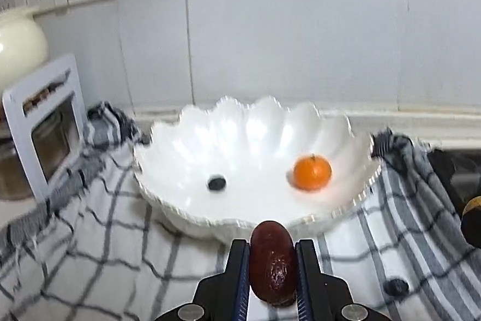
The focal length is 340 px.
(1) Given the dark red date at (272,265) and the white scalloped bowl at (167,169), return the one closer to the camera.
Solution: The dark red date.
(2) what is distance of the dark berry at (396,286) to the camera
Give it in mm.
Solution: 273mm.
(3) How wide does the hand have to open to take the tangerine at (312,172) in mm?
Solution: 50mm.
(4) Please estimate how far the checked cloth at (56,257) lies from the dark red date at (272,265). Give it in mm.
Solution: 305mm.
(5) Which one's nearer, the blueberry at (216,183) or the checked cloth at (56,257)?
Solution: The checked cloth.
